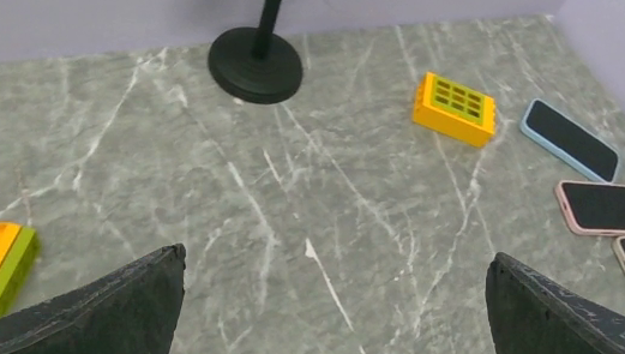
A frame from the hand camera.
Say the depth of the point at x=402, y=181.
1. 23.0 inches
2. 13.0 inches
1
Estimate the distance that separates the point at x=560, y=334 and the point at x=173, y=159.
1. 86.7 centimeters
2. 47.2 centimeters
2
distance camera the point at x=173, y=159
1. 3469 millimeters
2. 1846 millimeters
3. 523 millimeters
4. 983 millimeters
3
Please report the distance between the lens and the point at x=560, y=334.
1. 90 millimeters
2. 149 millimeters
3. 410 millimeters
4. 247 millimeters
1
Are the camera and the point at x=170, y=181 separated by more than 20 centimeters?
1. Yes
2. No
1
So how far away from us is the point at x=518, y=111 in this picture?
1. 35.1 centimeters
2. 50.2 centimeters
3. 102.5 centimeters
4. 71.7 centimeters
4
